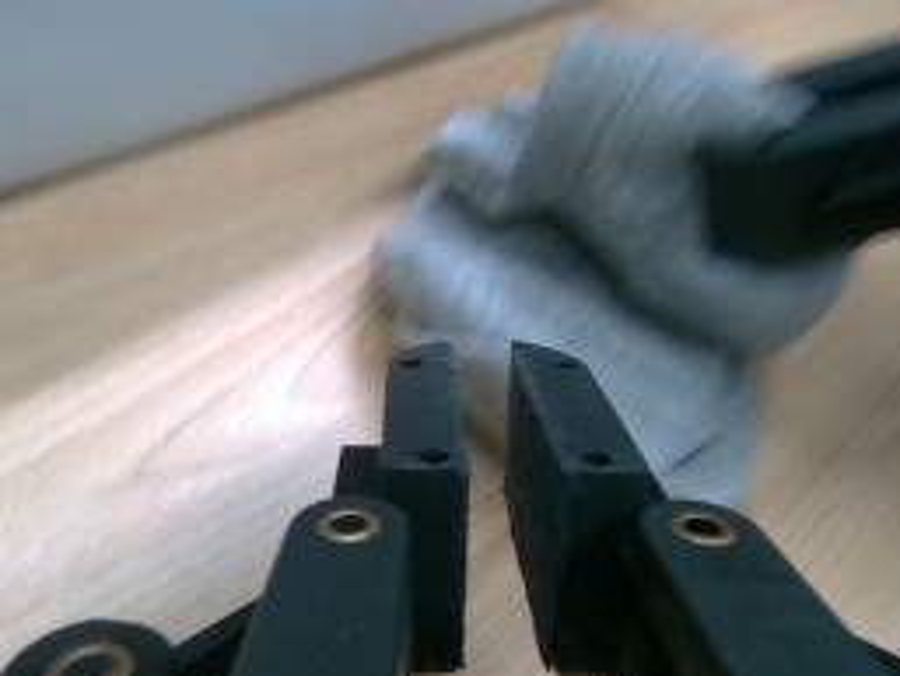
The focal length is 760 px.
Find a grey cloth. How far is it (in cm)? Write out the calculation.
Location: (548, 250)
Endpoints: (428, 158), (794, 335)
Apparent size = sqrt((794 - 428)^2 + (335 - 158)^2) = 407 px
Actual size: about 8.1 cm
Depth = focal length * actual size / apparent size = 760 * 8.1 / 407 = 15.1 cm
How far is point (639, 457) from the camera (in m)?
0.077
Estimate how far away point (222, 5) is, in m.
0.150
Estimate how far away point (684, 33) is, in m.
0.272
